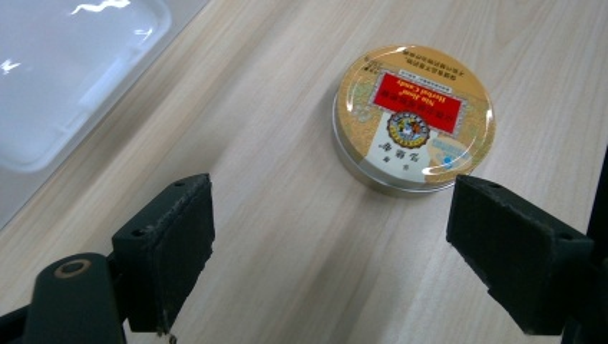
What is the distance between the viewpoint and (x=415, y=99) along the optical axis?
13.8 cm

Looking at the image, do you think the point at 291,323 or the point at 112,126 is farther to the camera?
the point at 112,126

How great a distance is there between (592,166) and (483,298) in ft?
0.307

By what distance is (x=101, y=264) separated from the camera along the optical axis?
6.3 centimetres

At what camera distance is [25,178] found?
0.464 ft

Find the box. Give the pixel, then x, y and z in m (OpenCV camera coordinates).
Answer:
[65, 79], at (-0.124, -0.048, 0.160)

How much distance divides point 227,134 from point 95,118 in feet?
0.217

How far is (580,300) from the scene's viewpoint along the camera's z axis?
0.205 feet

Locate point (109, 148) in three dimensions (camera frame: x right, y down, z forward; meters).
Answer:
(-0.094, -0.012, 0.149)

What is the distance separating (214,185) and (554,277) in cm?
12.5

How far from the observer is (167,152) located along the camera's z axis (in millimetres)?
149

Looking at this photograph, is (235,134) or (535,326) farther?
(235,134)

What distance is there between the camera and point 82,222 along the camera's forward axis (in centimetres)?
13.6

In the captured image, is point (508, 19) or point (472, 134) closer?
point (472, 134)

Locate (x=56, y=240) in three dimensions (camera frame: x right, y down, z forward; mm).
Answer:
(-107, 29, 133)

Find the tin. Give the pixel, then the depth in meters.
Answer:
(415, 119), 0.134 meters

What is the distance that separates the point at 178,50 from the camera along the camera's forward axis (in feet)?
0.556

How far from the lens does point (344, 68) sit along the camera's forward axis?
0.171m
